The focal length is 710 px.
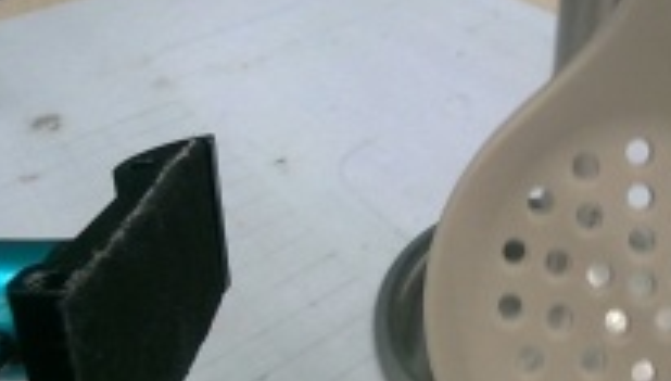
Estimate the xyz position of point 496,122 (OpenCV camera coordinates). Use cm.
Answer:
(9.4, -4.0, 40.3)

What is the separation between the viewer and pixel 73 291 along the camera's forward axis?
0.067m

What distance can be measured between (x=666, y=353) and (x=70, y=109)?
1.286 ft

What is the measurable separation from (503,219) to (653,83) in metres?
0.045

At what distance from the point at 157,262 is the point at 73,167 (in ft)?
1.146

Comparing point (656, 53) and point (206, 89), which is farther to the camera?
point (206, 89)

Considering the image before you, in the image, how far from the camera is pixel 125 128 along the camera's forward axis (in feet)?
1.424

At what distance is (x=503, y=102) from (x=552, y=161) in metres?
0.272

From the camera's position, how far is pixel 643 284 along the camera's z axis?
0.161m

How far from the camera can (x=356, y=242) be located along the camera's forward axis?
33.8 cm

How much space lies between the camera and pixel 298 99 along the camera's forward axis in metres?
0.442

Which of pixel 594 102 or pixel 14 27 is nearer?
pixel 594 102

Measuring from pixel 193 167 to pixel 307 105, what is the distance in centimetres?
34.5

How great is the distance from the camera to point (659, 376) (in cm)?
16.3

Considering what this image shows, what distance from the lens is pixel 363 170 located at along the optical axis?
1.244 feet

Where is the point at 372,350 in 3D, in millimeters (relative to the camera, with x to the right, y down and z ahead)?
(16, 64, 288)

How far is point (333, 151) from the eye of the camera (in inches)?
15.59

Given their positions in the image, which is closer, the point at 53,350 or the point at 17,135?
the point at 53,350

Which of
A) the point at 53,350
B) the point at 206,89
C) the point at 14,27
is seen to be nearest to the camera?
the point at 53,350

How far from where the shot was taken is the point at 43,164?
0.414m

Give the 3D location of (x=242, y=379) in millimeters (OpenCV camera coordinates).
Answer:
(-35, 73, 285)

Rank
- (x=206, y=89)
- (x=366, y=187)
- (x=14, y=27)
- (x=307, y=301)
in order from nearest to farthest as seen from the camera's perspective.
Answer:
(x=307, y=301)
(x=366, y=187)
(x=206, y=89)
(x=14, y=27)

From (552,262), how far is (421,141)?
0.774ft
